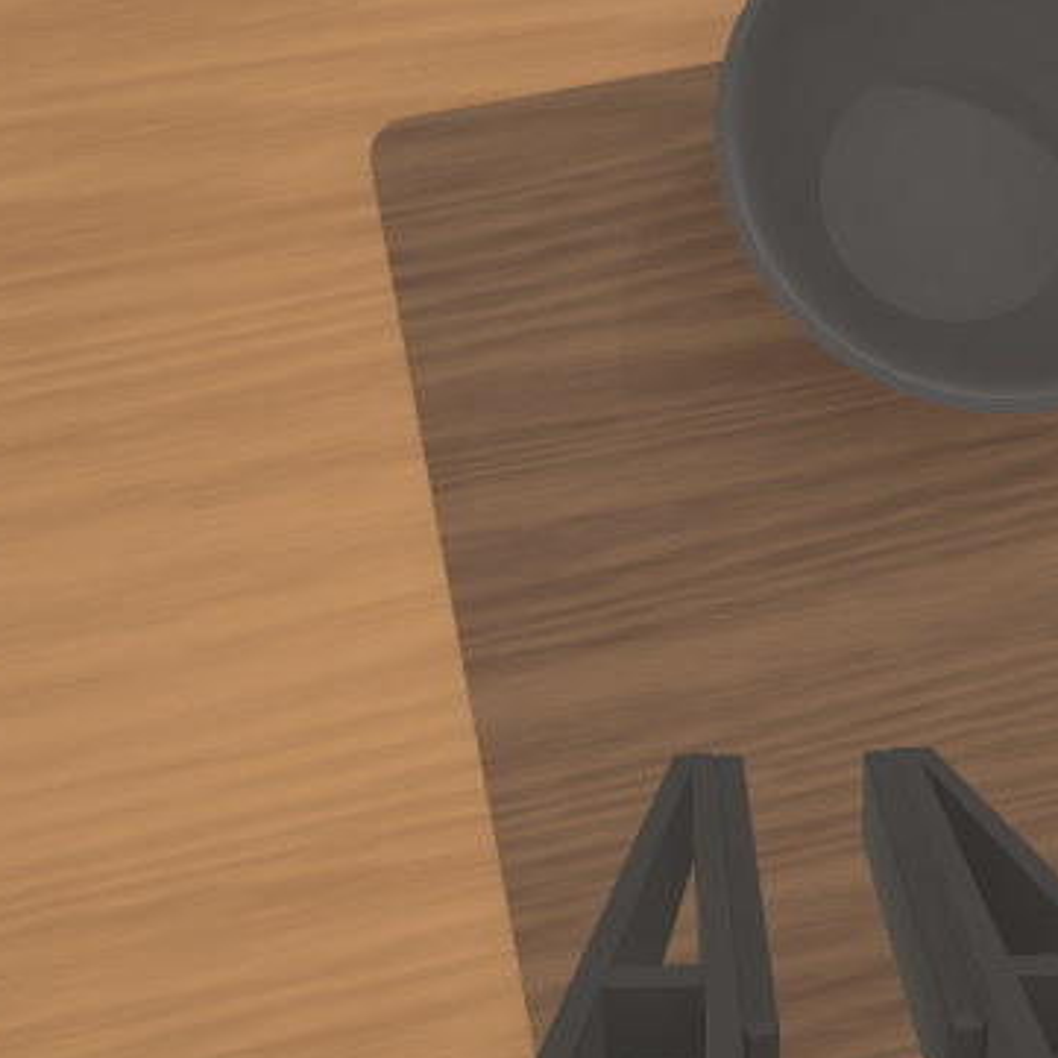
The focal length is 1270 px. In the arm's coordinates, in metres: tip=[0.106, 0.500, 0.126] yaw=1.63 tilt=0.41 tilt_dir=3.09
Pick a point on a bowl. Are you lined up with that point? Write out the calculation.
Bowl: pixel (994, 139)
Going straight down, the gripper lands at: (677, 682)
Gap right in the image ≈ 0.077 m
Gap up in the image ≈ 0.122 m
Image right, in the arm's axes = (cos(yaw), sin(yaw)) = (cos(1.63), sin(1.63)) = (-0.059, 0.998)
Image up, in the arm's axes = (-sin(yaw), cos(yaw)) = (-0.998, -0.059)
Move = gap right × image right + gap up × image up = 0.077 × (-0.059, 0.998) + 0.122 × (-0.998, -0.059) = (-0.126, 0.070) m
Goal = tip + move = (0.106, 0.500) + (-0.126, 0.070) = (-0.020, 0.570) m
Distance to move = √((-0.126)² + 0.070²) = 0.144 m
Lined up (within 0.02 m)? 0.144 ≥ 0.02, so no
